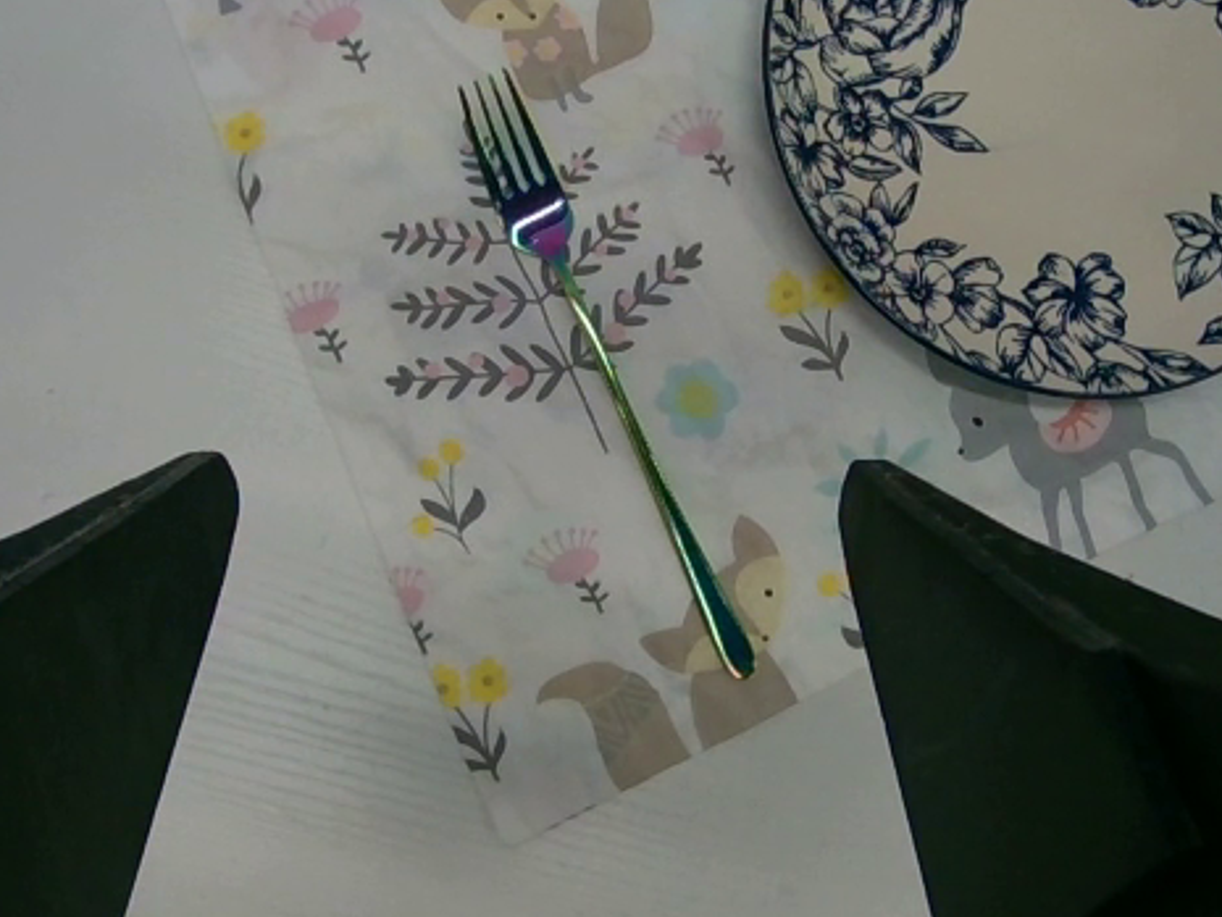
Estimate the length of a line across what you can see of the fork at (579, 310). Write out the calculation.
Physical size ≈ 21.3 cm
Opposite edges: (477, 83), (743, 675)
Size in pixels = √((743 - 477)² + (675 - 83)²) = 649 px
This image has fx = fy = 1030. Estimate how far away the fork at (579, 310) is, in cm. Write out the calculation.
Distance from the camera = focal length · physical size / size in pixels = 1030 · 21.3 / 649 = 33.8 cm
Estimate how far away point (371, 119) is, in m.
0.340
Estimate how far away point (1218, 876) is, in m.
0.066
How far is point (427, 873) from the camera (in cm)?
31.8
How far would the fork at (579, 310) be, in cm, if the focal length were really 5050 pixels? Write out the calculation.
Distance from the camera = focal length · physical size / size in pixels = 5050 · 21.3 / 649 = 165.7 cm
